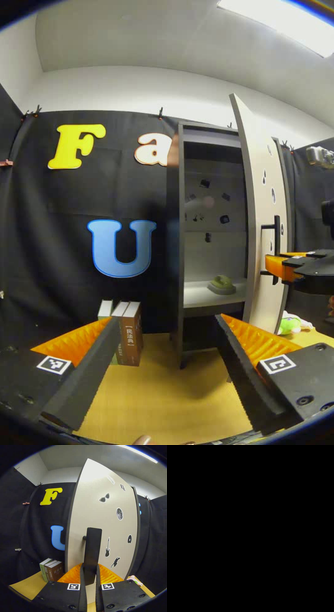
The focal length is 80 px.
Q: Quick one: depth of the spot at pixel (108, 496), in mm? Reply in plain English.
A: 211 millimetres, roughly.
Q: Tell me if the sticker-covered door at (102, 526) is beyond 500 millimetres from the camera.
A: No.
Q: How long would a straight line from the sticker-covered door at (102, 526) to the door handle at (92, 549) be, in mm? Reply in plain English.
A: Best guess: 90 millimetres.
Q: In this picture, how far from the camera is the door handle at (92, 549), in mm? Reply in plain English.
A: Depth: 127 millimetres.
Q: Who's farther from the camera here, the spot at pixel (114, 543) or the spot at pixel (32, 501)? Reply in plain English.
A: The spot at pixel (32, 501) is more distant.
Q: what depth is the spot at pixel (62, 511) at
Give it in mm. Reply in plain English.
A: 840 millimetres or so.
Q: Find out if the spot at pixel (105, 490) is farther than 100 millimetres from the camera
A: Yes.
Q: In terms of depth, which comes first from the camera: the spot at pixel (79, 477) or the spot at pixel (95, 561)? Reply in plain English.
A: Going with the spot at pixel (95, 561).
